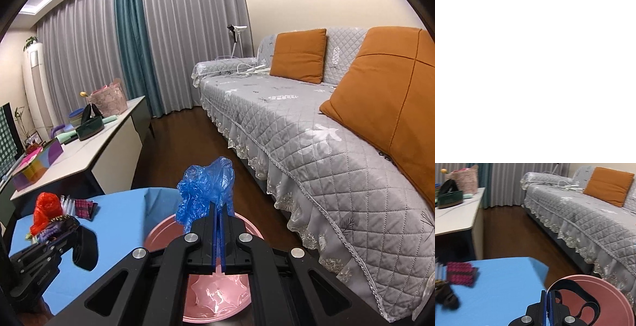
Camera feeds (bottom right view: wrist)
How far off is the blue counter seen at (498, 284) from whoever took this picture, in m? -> 0.259 metres
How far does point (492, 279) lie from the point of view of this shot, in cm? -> 27.1 centimetres
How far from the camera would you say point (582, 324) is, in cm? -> 6.3 centimetres
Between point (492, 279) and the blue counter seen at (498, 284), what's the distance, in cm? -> 2.2 centimetres
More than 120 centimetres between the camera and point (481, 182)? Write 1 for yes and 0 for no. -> 1
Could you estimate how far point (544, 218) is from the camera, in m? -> 1.087 metres
